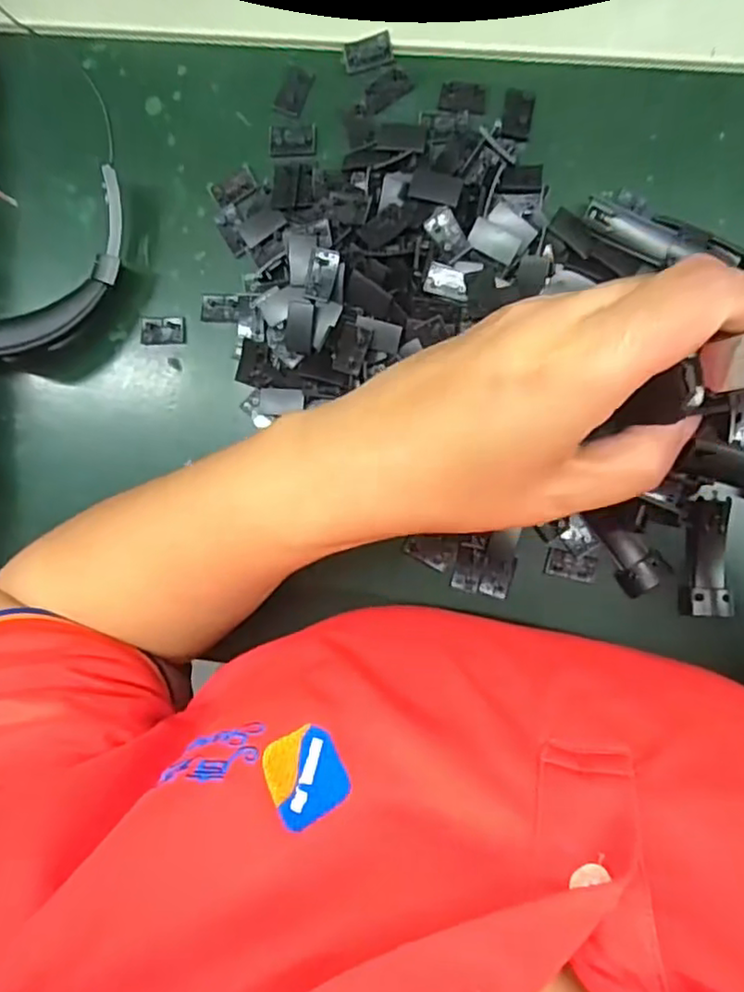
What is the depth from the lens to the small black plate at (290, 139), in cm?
35.3
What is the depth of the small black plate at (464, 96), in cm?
34.3
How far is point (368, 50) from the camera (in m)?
0.343
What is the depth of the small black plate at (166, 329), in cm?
36.9
